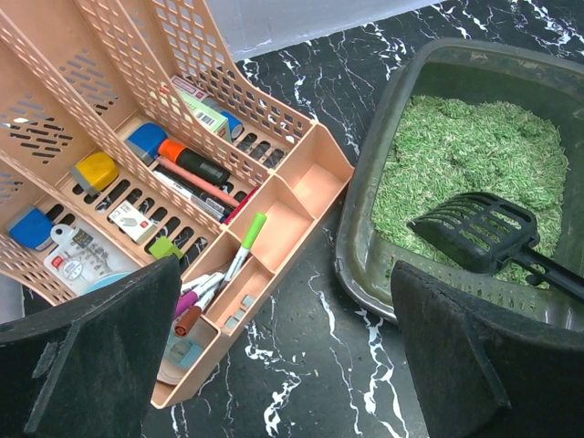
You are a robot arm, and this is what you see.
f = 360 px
For a grab at the centre of this view, which way would the grab be too far relative to the handle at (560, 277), left or right? Return JSON.
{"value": "left"}

Which half of the frame is the better place to drop a tool that must not touch the handle, left or right? Return JSON.
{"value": "left"}

If a printed copy of the photo were rotated by 180 degrees twice, where would the litter box at (473, 72) be, right or left? Return JSON.
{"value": "right"}

